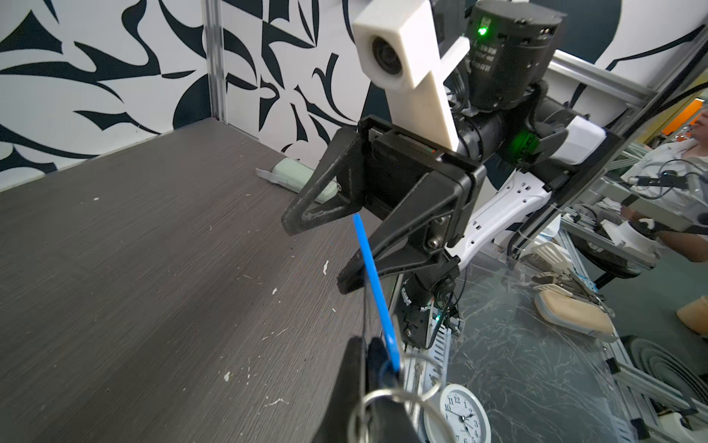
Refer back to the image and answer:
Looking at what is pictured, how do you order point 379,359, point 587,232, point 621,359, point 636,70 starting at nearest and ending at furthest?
point 379,359
point 636,70
point 621,359
point 587,232

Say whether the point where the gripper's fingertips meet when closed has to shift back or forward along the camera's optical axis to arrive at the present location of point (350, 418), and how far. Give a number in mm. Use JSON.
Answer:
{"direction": "back", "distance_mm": 35}

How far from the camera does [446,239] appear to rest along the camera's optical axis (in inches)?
6.19

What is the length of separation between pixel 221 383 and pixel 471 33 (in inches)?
18.28

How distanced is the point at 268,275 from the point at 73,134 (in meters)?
0.512

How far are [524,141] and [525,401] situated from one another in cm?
46.0

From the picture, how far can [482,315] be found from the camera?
1.807 feet

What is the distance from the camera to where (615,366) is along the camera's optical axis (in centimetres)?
54.1

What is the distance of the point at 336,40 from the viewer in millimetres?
621

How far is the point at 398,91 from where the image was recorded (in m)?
0.131

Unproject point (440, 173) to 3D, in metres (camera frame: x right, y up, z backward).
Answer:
(0.045, 0.021, -0.143)

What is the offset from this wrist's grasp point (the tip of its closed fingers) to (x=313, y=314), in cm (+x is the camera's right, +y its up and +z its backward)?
(-8.9, -12.2, -35.3)

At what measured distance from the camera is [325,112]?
0.728 meters

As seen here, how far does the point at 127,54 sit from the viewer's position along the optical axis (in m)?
0.556

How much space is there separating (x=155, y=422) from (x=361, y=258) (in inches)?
14.62

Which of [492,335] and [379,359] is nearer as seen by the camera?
[379,359]

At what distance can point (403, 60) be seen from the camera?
11.5 centimetres

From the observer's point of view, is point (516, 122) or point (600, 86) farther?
point (600, 86)

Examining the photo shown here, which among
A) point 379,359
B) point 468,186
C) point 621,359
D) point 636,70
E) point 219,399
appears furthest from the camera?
point 621,359

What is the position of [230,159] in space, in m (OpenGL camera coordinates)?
(-0.367, 0.135, -0.681)

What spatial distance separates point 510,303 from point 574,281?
239mm

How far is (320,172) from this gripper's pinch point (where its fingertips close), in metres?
0.104

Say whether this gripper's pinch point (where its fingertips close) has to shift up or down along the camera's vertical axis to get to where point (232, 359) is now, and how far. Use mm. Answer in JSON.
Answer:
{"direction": "down", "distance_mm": 152}

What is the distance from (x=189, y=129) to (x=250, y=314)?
59.2 cm

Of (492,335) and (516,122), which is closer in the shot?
(516,122)

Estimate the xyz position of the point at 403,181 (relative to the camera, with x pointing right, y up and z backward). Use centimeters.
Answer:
(2.8, 1.9, -17.0)

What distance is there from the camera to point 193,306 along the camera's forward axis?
397 millimetres
